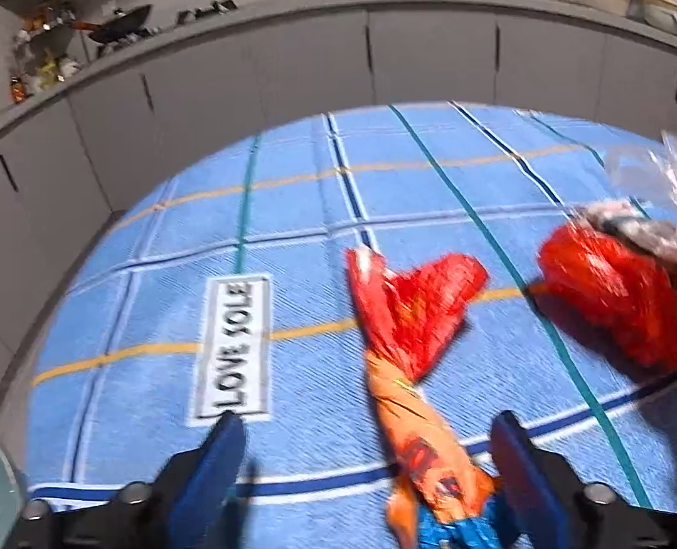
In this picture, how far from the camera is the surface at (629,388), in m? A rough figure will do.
0.13 metres

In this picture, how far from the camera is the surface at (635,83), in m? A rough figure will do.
1.01 metres

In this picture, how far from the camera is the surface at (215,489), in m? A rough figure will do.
0.08 metres

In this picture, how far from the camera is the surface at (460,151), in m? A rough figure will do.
0.33 metres

